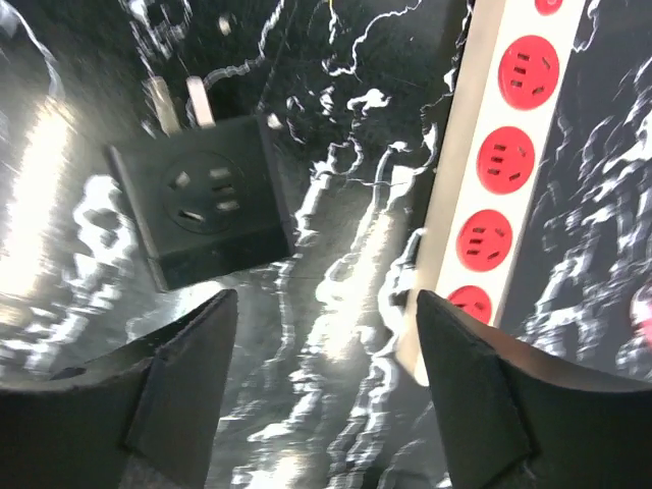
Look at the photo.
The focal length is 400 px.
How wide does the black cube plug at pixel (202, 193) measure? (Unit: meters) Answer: About 0.054m.
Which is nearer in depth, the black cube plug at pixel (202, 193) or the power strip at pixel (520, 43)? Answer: The black cube plug.
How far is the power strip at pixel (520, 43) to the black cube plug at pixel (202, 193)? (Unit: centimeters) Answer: About 17.1cm.
